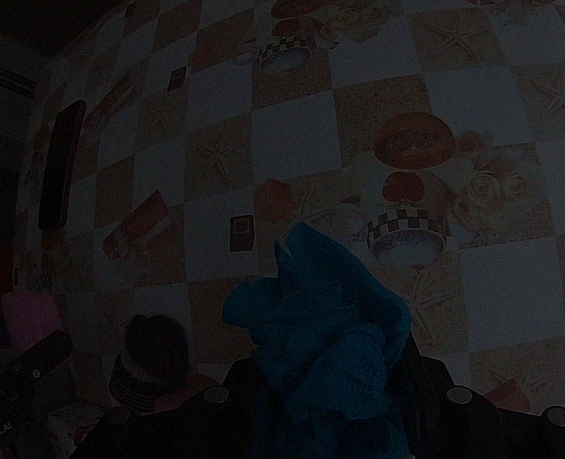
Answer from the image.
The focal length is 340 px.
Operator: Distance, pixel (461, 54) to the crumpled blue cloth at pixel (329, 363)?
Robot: It's about 23.1 centimetres.
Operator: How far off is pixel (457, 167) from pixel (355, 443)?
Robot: About 17.5 centimetres apart.
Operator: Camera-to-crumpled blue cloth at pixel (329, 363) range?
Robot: That's 8.2 centimetres.
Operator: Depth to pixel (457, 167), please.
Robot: Looks like 19.0 centimetres.
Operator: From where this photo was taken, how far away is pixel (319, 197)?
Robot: About 22.5 centimetres from the camera.
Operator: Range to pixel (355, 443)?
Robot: It's about 8.2 centimetres away.
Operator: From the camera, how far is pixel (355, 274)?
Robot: Around 9.9 centimetres.
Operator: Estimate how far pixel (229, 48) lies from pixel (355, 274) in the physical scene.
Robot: Estimated: 26.8 centimetres.
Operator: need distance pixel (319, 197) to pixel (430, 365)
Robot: Looks like 15.5 centimetres.
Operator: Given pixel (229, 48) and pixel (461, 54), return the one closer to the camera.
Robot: Pixel (461, 54) is closer.
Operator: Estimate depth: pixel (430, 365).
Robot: About 8.3 centimetres from the camera.
